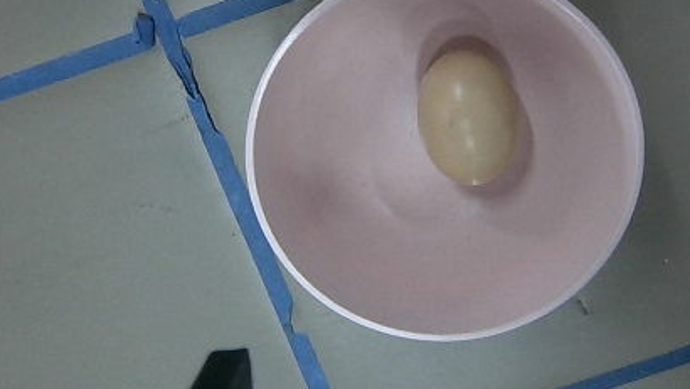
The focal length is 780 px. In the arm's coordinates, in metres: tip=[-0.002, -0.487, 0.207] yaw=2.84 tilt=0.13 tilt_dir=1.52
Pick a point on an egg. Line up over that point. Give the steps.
Egg: pixel (470, 105)
Where the gripper would land: (440, 133)
Error right in the picture ~ 0.012 m
Error up in the picture ~ 0.012 m
Picture right, in the arm's axes = (cos(yaw), sin(yaw)) = (cos(2.84), sin(2.84)) = (-0.955, 0.297)
Picture up, in the arm's axes = (-sin(yaw), cos(yaw)) = (-0.297, -0.955)
Move = error right * picture right + error up * picture up = 0.012 * (-0.955, 0.297) + 0.012 * (-0.297, -0.955) = (-0.015, -0.008) m
Target = tip + move = (-0.002, -0.487) + (-0.015, -0.008) = (-0.017, -0.495) m
Length of the move = sqrt((-0.015)**2 + (-0.008)**2) = 0.017 m
Lined up before moving (within 0.02 m)? 0.017 < 0.02, so yes
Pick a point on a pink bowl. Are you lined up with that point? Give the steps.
Pink bowl: pixel (421, 256)
Where the gripper would land: (440, 133)
Error right in the picture ~ -0.008 m
Error up in the picture ~ -0.058 m
Picture right, in the arm's axes = (cos(yaw), sin(yaw)) = (cos(2.84), sin(2.84)) = (-0.955, 0.297)
Picture up, in the arm's axes = (-sin(yaw), cos(yaw)) = (-0.297, -0.955)
Move = error right * picture right + error up * picture up = -0.008 * (-0.955, 0.297) + (-0.058) * (-0.297, -0.955) = (0.025, 0.053) m
Target = tip + move = (-0.002, -0.487) + (0.025, 0.053) = (0.023, -0.434) m
Length of the move = sqrt(0.025**2 + 0.053**2) = 0.059 m
Lined up (within 0.02 m)? 0.059 >= 0.02, so no
